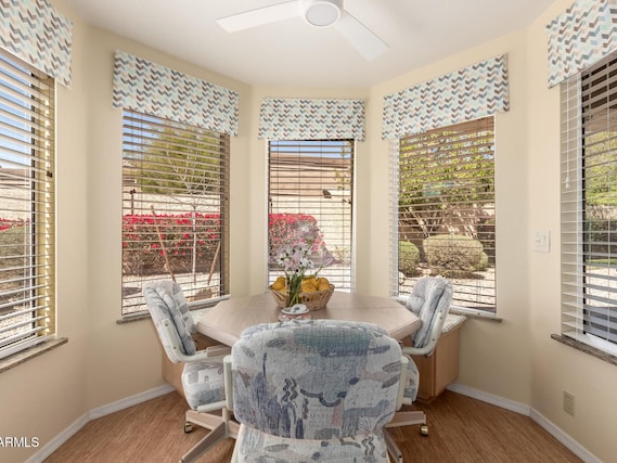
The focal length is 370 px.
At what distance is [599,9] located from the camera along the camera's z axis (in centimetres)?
173

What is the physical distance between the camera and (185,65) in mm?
2722

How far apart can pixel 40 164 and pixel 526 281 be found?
2947 mm

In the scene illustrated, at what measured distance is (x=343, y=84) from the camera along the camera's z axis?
310cm

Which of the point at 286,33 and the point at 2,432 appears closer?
the point at 2,432

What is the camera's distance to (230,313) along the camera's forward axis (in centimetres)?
200

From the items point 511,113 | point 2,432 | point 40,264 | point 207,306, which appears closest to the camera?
point 2,432

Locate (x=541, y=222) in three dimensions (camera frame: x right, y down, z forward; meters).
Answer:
(1.40, -0.05, 2.19)

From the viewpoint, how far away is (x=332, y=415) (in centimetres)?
99

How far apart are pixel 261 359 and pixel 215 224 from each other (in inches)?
85.0

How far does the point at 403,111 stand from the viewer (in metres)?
2.89

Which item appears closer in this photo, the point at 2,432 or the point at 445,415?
the point at 2,432

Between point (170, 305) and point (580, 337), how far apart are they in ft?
7.03

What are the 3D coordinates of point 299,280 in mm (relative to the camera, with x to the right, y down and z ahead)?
(-48, 273, 2047)

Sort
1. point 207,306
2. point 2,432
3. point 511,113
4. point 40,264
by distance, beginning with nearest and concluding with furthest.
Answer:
point 2,432 → point 40,264 → point 511,113 → point 207,306

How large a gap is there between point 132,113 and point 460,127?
2.31 metres

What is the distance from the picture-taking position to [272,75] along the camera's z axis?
294 cm

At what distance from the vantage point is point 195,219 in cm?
284

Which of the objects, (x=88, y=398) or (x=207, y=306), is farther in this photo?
(x=207, y=306)

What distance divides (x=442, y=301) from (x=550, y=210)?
880 millimetres

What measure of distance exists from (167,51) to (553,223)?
273 cm

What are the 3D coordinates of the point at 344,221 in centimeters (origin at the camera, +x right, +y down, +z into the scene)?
(32, -9, 324)

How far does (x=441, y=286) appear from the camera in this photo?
1.96m
